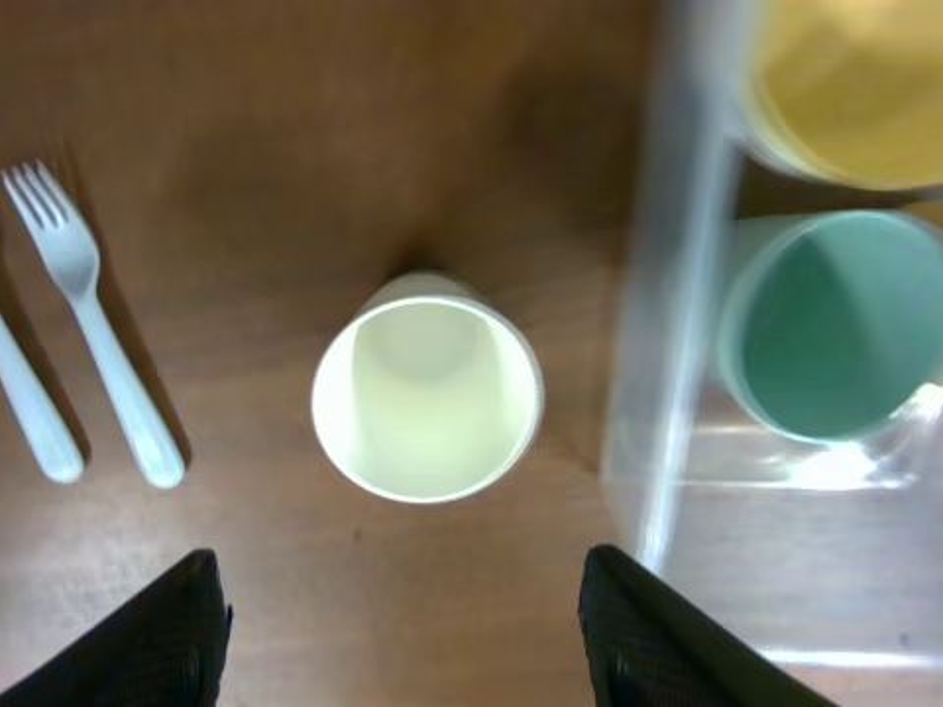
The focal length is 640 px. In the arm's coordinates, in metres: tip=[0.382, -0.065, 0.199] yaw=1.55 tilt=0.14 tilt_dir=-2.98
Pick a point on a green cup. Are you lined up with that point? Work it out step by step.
Green cup: at (861, 254)
Spot straight below the gripper: (421, 289)
Offset right in the picture ≈ 0.137 m
Offset up in the picture ≈ 0.032 m
Picture right, in the arm's axes = (cos(yaw), sin(yaw)) = (cos(1.55), sin(1.55)) = (0.021, 1.000)
Picture up, in the arm's axes = (-sin(yaw), cos(yaw)) = (-1.000, 0.021)
Move = offset right × picture right + offset up × picture up = 0.137 × (0.021, 1.000) + 0.032 × (-1.000, 0.021) = (-0.029, 0.138) m
Goal = tip + move = (0.382, -0.065) + (-0.029, 0.138) = (0.353, 0.073) m
Length of the move = √((-0.029)² + 0.138²) = 0.141 m
Lined up (within 0.02 m)? 0.141 ≥ 0.02, so no
